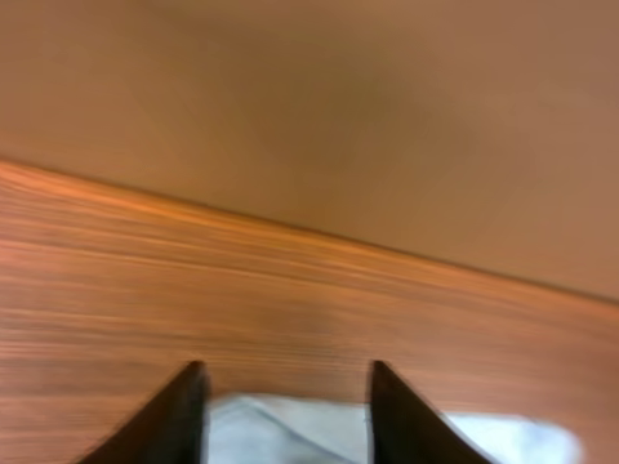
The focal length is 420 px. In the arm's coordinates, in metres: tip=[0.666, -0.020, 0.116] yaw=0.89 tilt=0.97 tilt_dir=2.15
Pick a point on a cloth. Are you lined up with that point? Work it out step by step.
Cloth: at (268, 429)
Where the gripper would land if it went straight down: (179, 406)
Offset right in the picture ~ 0.046 m
Offset up in the picture ~ -0.009 m
Picture right, in the arm's axes = (cos(yaw), sin(yaw)) = (cos(0.89), sin(0.89)) = (0.629, 0.777)
Picture up, in the arm's axes = (-sin(yaw), cos(yaw)) = (-0.777, 0.629)
Move = offset right * picture right + offset up * picture up = 0.046 * (0.629, 0.777) + (-0.009) * (-0.777, 0.629) = (0.036, 0.030) m
Target = tip + move = (0.666, -0.020) + (0.036, 0.030) = (0.702, 0.010) m
Length of the move = sqrt(0.036**2 + 0.030**2) = 0.047 m
Lined up (within 0.02 m)? 0.047 >= 0.02, so no
